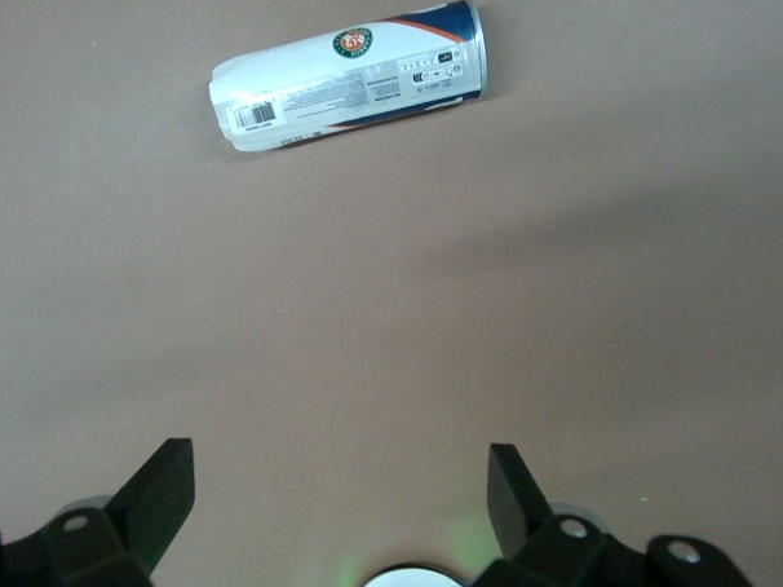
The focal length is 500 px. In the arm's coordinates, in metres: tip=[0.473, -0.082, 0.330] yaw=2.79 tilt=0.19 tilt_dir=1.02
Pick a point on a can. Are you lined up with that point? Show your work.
Can: pixel (416, 62)
Spot straight below the gripper: (375, 252)
Gap right in the image ~ 0.035 m
Gap up in the image ~ 0.160 m
Image right, in the arm's axes = (cos(yaw), sin(yaw)) = (cos(2.79), sin(2.79)) = (-0.939, 0.344)
Image up, in the arm's axes = (-sin(yaw), cos(yaw)) = (-0.344, -0.939)
Move = gap right * image right + gap up * image up = 0.035 * (-0.939, 0.344) + 0.160 * (-0.344, -0.939) = (-0.088, -0.138) m
Goal = tip + move = (0.473, -0.082) + (-0.088, -0.138) = (0.385, -0.220) m
Distance to move = sqrt((-0.088)**2 + (-0.138)**2) = 0.164 m
Lined up (within 0.02 m)? 0.164 >= 0.02, so no
